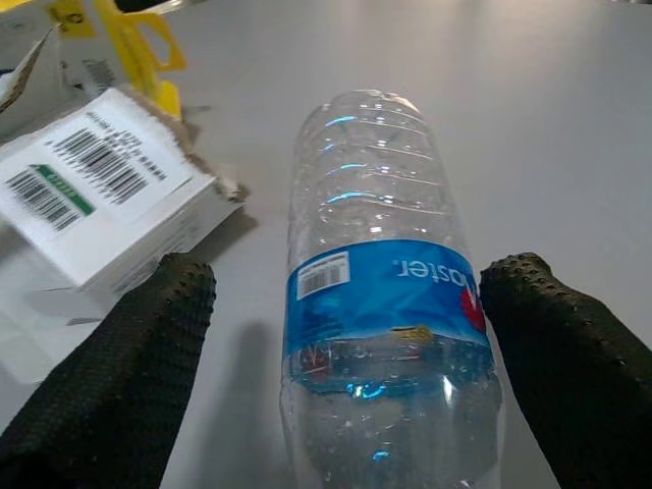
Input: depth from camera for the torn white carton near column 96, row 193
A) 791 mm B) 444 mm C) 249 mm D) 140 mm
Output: D
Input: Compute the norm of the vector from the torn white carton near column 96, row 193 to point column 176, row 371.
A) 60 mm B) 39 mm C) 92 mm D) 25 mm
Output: C
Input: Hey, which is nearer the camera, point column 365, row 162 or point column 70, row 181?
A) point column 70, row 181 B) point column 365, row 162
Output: B
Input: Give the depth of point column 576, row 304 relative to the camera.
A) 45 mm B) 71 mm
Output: B
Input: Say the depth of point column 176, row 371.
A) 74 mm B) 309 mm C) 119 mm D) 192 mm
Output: A
